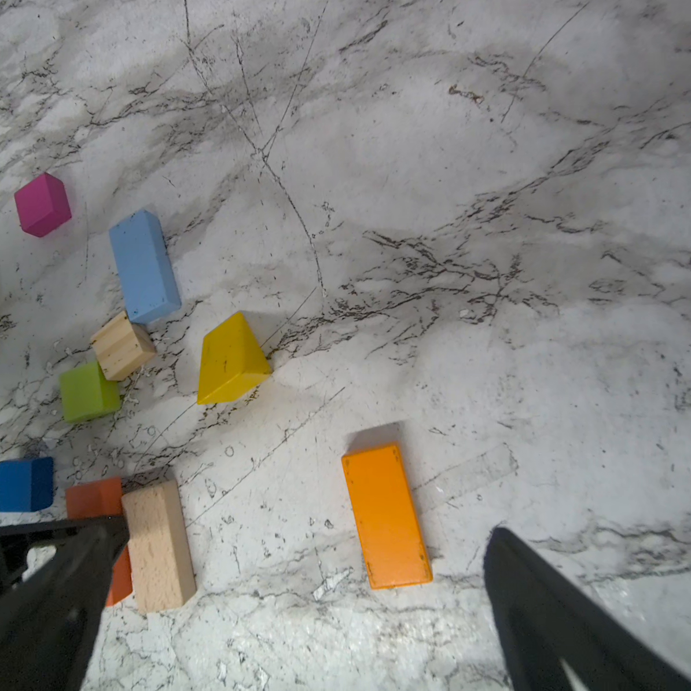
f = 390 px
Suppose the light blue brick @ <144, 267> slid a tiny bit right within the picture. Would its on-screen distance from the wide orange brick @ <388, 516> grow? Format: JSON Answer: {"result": "no"}
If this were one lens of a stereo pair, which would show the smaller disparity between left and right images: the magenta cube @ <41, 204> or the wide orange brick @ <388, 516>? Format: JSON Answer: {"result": "the magenta cube"}
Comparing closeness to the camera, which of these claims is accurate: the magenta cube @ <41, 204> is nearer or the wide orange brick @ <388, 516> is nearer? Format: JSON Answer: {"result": "the wide orange brick is nearer"}
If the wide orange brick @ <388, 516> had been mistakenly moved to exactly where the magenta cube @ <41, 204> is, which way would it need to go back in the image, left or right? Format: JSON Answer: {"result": "right"}
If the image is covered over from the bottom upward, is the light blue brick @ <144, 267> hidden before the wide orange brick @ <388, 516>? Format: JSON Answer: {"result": "no"}
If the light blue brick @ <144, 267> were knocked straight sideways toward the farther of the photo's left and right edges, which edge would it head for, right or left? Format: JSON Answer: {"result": "right"}
